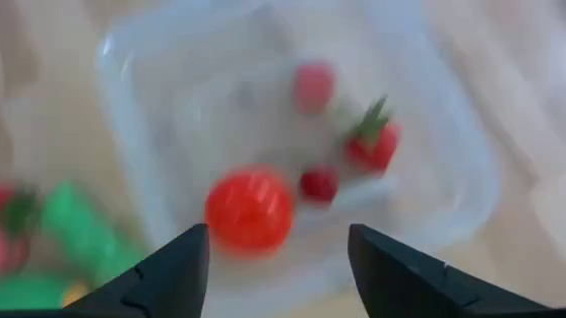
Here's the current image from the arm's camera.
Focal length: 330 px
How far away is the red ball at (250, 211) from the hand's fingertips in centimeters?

8.5 centimeters from the fingertips.

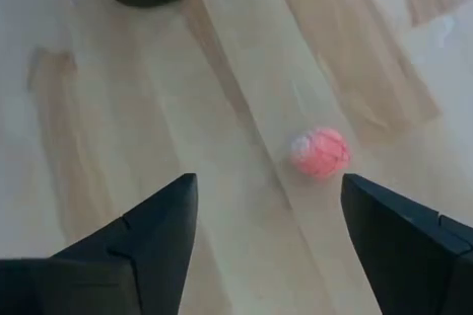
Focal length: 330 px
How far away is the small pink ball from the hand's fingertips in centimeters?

5.1 centimeters from the fingertips.

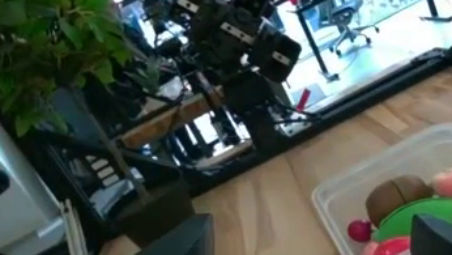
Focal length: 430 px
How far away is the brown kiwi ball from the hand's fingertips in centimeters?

32.4 centimeters from the fingertips.

